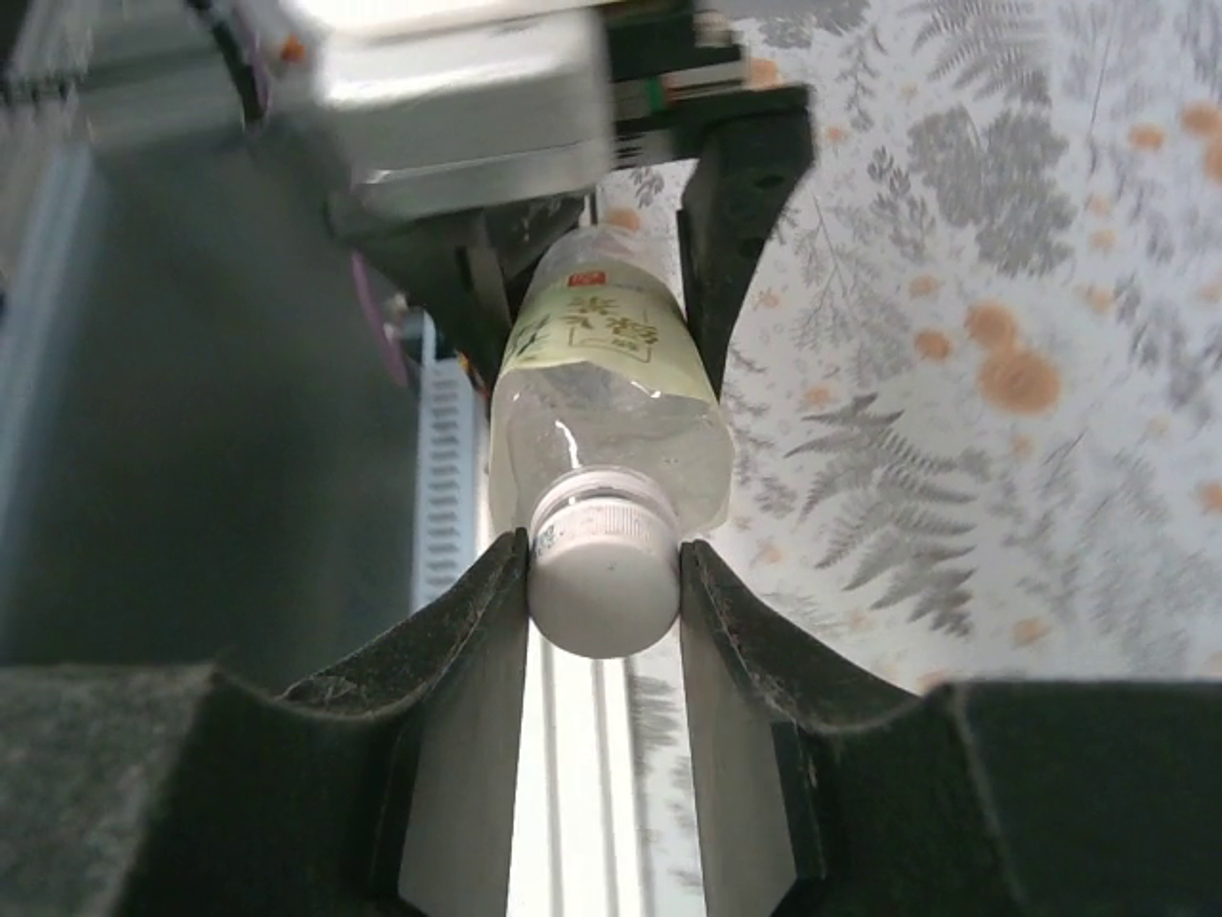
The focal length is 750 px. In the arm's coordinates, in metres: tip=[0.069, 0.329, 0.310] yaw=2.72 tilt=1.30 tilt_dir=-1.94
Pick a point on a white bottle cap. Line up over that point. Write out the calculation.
White bottle cap: pixel (604, 568)
Spot straight below the gripper: (605, 552)
Gap right in the image ≈ 0.005 m
Gap up in the image ≈ -0.010 m
Image right, in the arm's axes = (cos(yaw), sin(yaw)) = (cos(2.72), sin(2.72)) = (-0.912, 0.409)
Image up, in the arm's axes = (-sin(yaw), cos(yaw)) = (-0.409, -0.912)
Move = gap right * image right + gap up * image up = 0.005 * (-0.912, 0.409) + (-0.010) * (-0.409, -0.912) = (0.000, 0.011) m
Target = tip + move = (0.069, 0.329) + (0.000, 0.011) = (0.069, 0.340) m
Length of the move = sqrt(0.000^2 + 0.011^2) = 0.011 m
Lined up before the move (within 0.02 m)? 0.011 < 0.02, so yes
